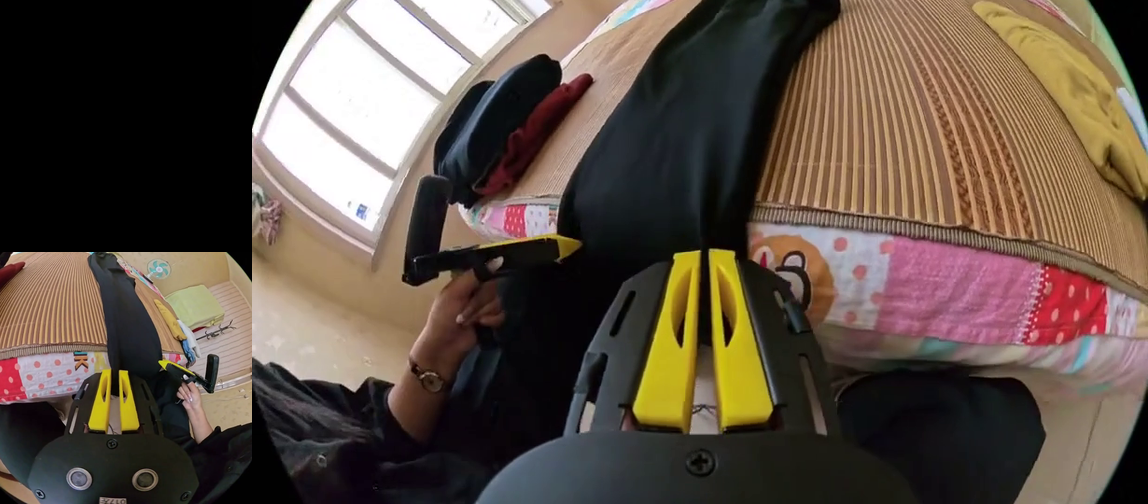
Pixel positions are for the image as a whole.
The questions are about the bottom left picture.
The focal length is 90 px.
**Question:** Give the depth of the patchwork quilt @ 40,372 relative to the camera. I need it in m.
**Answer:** The camera is 0.137 m from the patchwork quilt @ 40,372.

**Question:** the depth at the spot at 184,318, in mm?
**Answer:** 1785 mm from the camera.

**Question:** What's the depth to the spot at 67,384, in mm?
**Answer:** 191 mm.

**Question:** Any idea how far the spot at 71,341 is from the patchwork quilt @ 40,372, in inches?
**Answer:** It's about 3.7 in.

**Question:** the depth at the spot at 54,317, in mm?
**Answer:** It's about 141 mm away.

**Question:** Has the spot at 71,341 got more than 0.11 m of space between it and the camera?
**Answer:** yes

